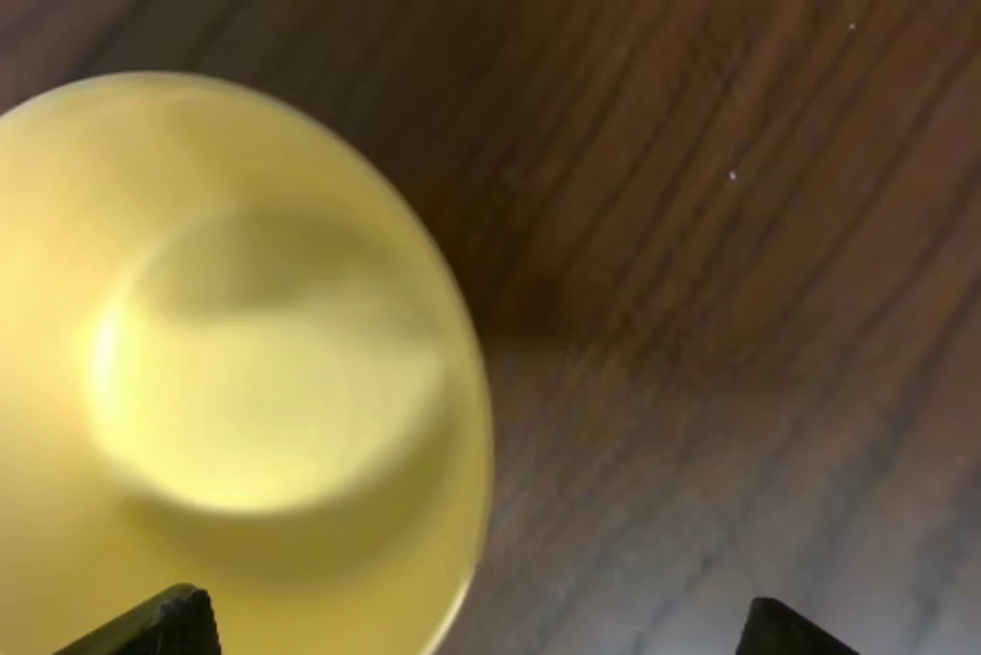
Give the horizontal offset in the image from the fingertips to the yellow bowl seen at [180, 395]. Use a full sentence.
Laterally, the yellow bowl seen at [180, 395] lies away from the gripper tips by 6.9 cm left.
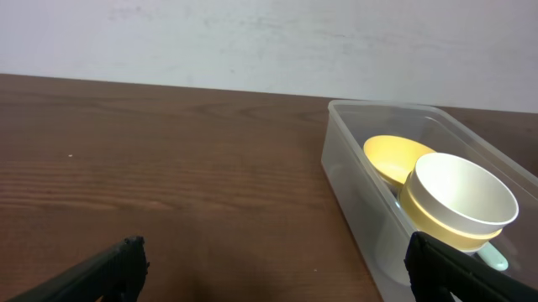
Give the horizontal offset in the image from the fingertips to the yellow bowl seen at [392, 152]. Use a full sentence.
Laterally, the yellow bowl seen at [392, 152] lies away from the gripper tips by 17.2 cm right.
